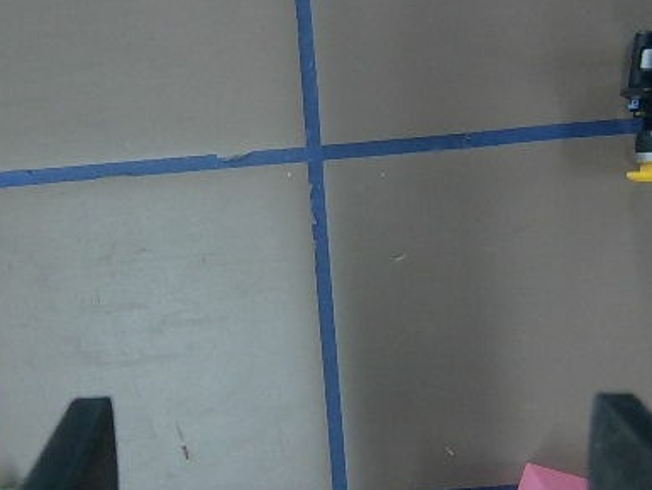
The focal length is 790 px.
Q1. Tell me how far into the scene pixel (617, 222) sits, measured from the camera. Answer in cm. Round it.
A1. ~52 cm

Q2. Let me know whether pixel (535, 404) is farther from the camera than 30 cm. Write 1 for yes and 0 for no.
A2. 1

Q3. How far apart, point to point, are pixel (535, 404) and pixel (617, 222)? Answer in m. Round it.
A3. ~0.13 m

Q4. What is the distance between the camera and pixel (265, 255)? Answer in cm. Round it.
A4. ~52 cm

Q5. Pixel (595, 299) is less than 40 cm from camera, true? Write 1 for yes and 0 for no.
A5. 0

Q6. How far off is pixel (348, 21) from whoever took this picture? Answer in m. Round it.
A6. ~0.50 m

